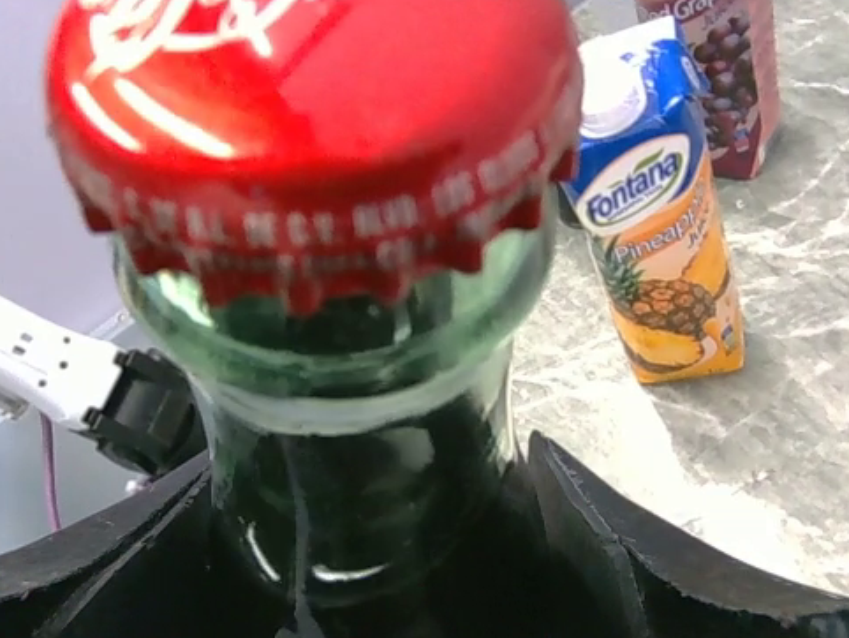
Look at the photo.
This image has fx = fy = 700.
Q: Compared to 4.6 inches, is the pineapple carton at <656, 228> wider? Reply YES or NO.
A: NO
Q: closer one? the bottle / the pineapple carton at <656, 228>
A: bottle
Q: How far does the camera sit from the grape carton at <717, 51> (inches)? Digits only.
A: 17.3
